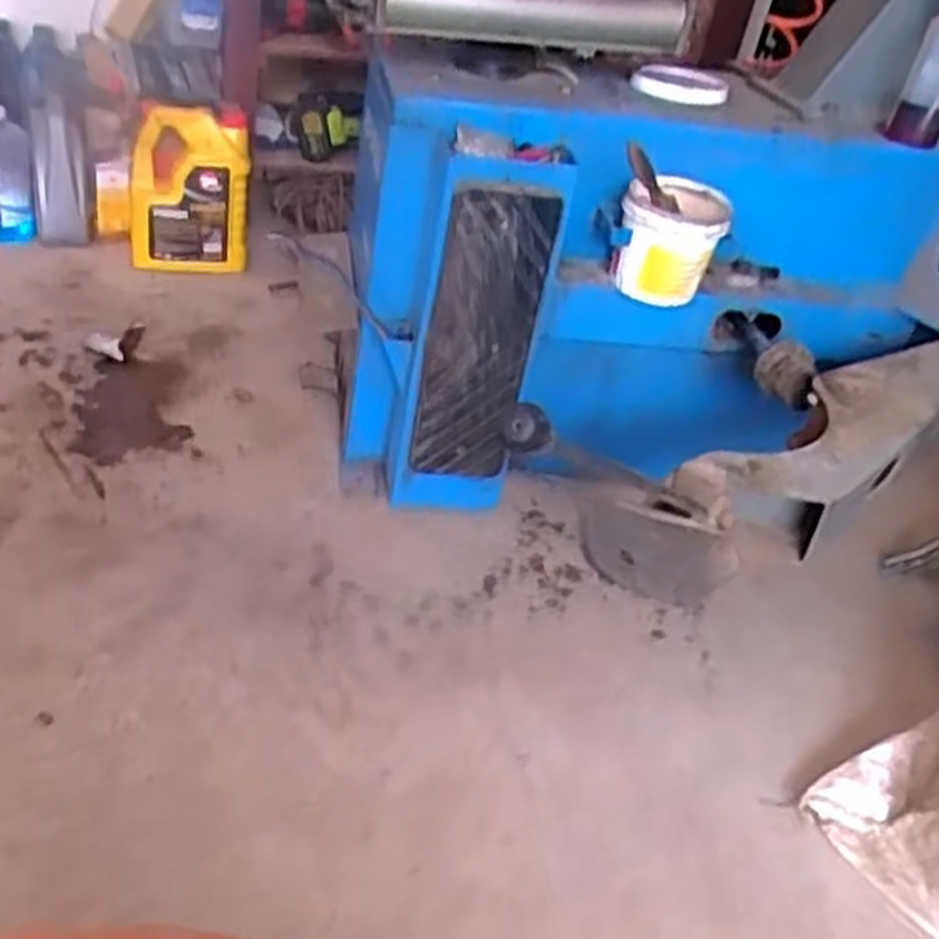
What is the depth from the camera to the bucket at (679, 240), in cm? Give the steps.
Edge pixels: (669, 174), (669, 308)
True span across the view ≈ 16.6 cm
Span in the image = 308 - 174 = 134 px
Focal length ≈ 970 px
Depth = focal length · true span / span in the image = 970 · 16.6 / 134 = 120.2 cm
